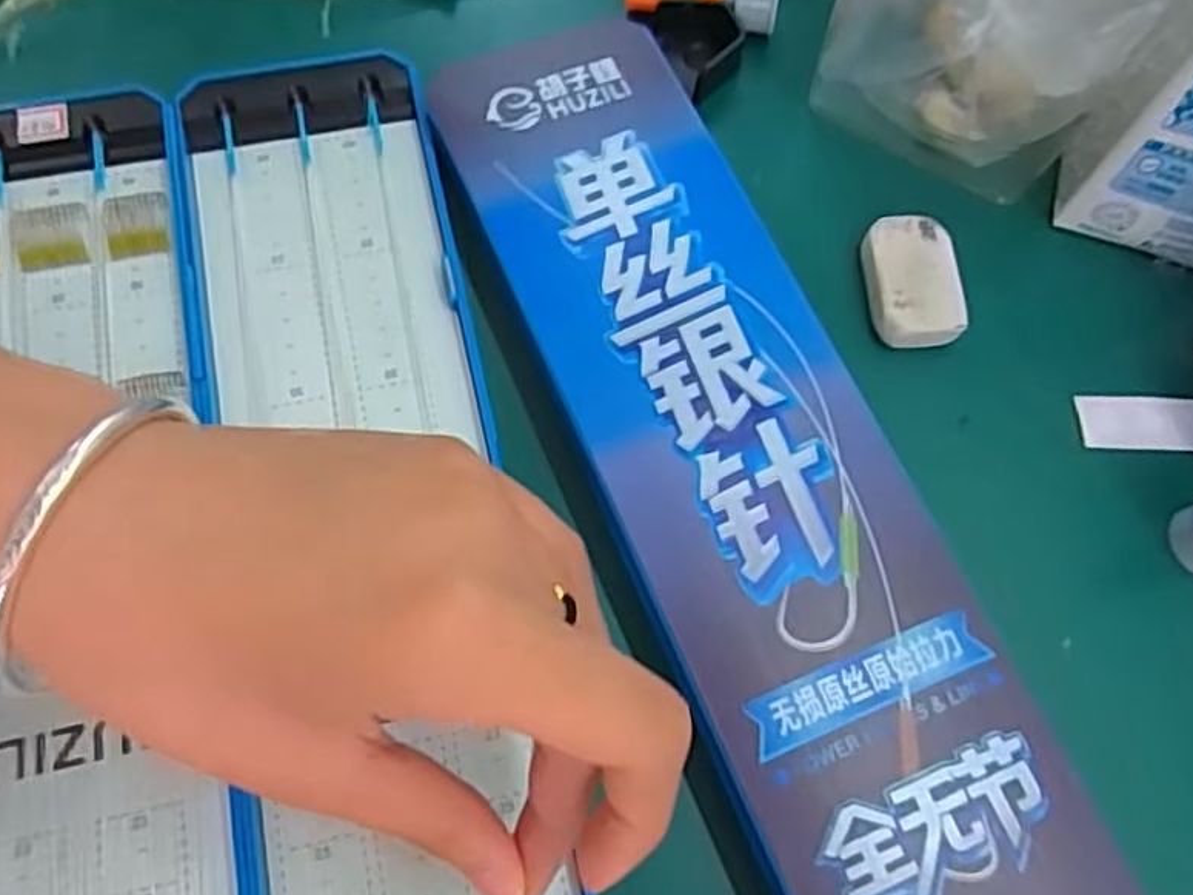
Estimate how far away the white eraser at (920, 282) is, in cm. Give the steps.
Edge pixels: (913, 215), (913, 351)
Real size ≈ 4.8 cm
Size in pixels = 351 - 215 = 136 px
Focal length ≈ 920 px
Depth = focal length · real size / size in pixels = 920 · 4.8 / 136 = 32.5 cm
